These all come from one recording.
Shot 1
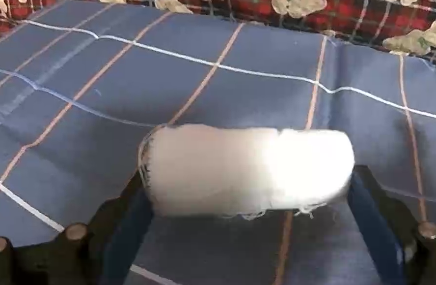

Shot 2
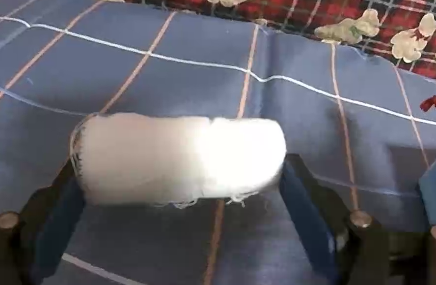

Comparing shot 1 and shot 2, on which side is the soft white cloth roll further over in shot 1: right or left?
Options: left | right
right

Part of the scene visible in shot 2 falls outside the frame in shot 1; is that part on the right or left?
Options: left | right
right

